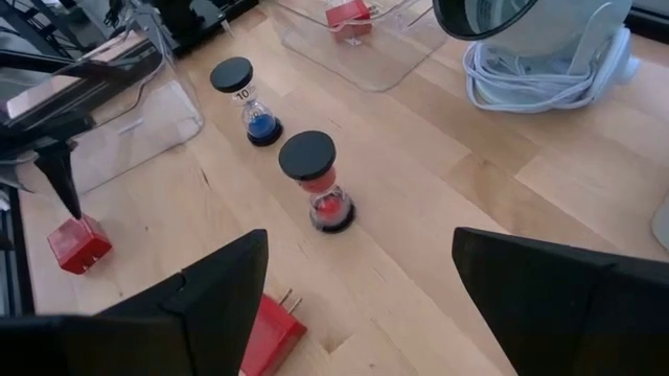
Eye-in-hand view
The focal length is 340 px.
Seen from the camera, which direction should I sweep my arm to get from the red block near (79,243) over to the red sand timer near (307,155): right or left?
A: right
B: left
A
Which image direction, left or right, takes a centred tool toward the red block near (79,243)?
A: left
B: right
A
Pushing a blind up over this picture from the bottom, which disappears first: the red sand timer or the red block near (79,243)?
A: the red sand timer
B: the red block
B
